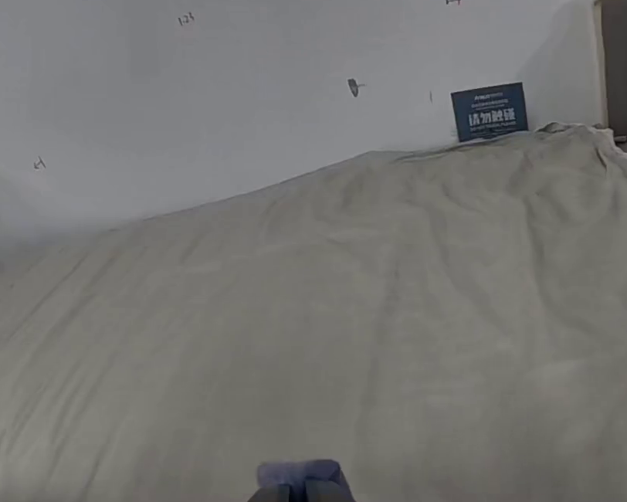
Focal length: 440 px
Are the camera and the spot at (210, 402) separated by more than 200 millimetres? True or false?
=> True
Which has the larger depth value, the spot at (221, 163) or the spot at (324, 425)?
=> The spot at (221, 163)
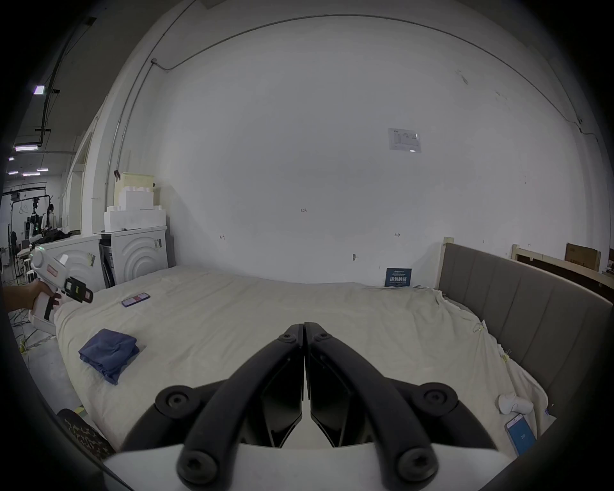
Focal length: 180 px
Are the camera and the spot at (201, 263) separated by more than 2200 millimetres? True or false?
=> False
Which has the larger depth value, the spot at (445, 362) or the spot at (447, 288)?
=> The spot at (447, 288)
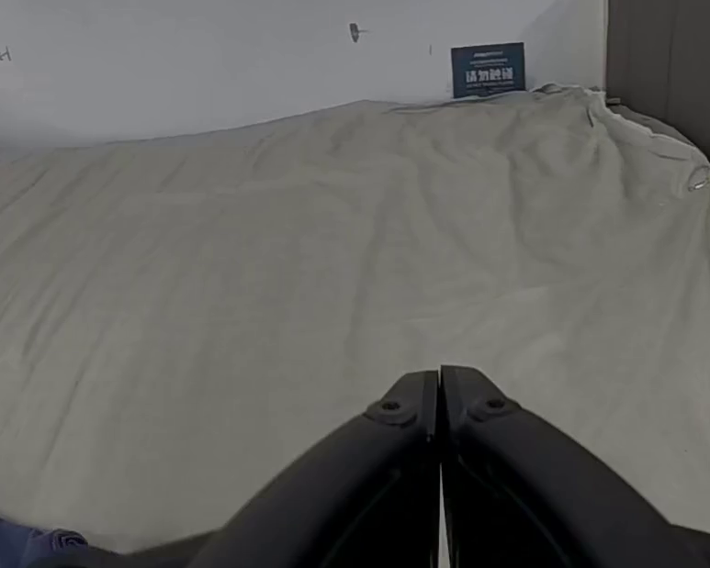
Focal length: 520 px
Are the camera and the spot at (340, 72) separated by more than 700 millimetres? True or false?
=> True
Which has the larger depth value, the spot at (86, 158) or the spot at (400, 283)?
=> The spot at (86, 158)
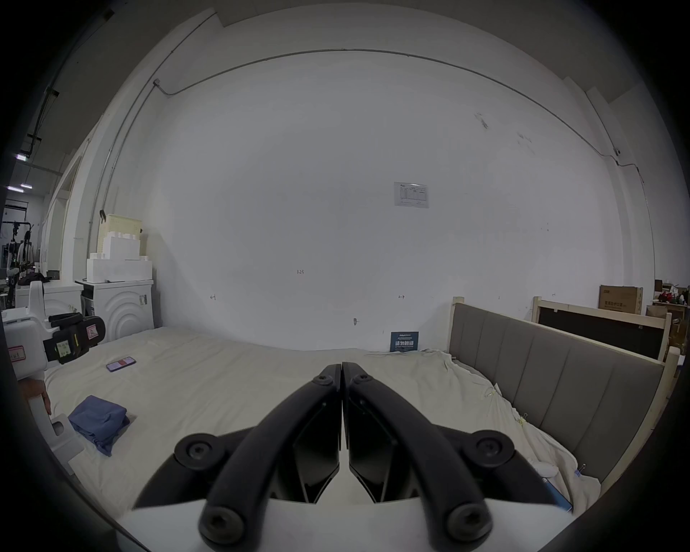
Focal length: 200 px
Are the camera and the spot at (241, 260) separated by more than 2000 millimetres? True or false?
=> False
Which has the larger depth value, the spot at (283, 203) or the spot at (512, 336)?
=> The spot at (283, 203)
